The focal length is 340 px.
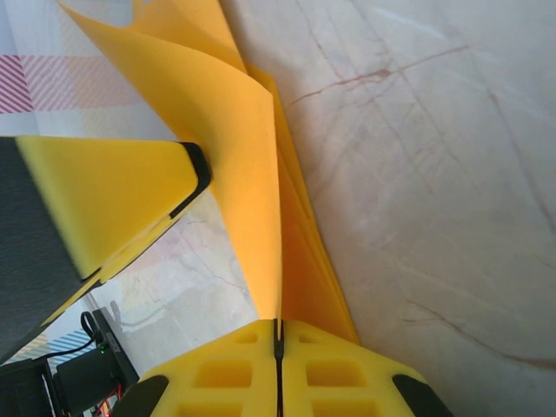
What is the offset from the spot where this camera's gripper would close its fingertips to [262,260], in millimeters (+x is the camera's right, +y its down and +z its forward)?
(-5, -20, 10)

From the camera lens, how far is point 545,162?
0.05 meters

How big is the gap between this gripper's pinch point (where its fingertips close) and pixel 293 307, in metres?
0.009

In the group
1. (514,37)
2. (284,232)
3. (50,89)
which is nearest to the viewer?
(514,37)

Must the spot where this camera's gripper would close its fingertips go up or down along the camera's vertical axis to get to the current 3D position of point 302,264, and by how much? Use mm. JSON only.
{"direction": "up", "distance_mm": 21}

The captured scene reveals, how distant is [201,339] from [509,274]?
0.15 meters

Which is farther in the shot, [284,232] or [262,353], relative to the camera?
[284,232]

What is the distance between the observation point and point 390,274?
0.07m

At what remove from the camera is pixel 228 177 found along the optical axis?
105 mm

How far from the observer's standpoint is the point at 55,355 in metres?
0.42

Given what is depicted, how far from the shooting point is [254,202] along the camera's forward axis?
0.10 metres

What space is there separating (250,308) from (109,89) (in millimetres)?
150

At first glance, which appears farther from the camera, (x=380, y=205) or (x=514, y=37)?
(x=380, y=205)

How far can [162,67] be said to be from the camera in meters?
0.10

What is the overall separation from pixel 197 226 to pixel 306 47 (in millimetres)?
89

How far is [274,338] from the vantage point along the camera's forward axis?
0.08 metres

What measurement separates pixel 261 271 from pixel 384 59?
0.07 metres

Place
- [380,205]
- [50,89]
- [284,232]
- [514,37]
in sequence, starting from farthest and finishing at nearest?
[50,89] → [284,232] → [380,205] → [514,37]

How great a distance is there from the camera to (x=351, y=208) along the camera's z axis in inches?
2.95

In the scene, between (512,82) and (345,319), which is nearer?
(512,82)

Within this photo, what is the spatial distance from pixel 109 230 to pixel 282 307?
5.0cm

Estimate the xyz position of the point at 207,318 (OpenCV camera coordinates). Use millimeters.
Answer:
(-31, 51, 160)

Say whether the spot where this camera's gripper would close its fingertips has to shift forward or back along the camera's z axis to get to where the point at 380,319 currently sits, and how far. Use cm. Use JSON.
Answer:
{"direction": "back", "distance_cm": 1.7}

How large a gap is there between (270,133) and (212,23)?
3.6 cm

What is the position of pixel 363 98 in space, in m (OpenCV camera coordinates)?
(0.017, -0.021, 0.066)

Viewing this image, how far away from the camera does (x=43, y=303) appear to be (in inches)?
3.12

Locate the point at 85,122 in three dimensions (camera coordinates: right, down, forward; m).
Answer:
(-0.144, -0.067, 0.258)
